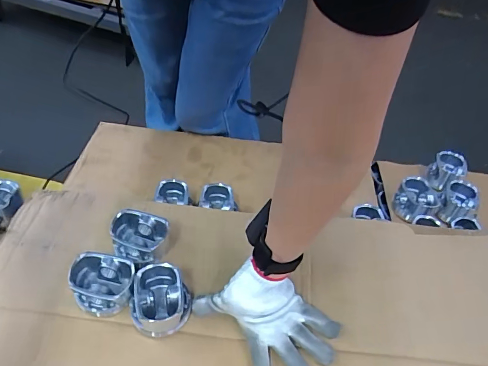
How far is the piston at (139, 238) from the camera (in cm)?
51.8
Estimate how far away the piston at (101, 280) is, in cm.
47.2
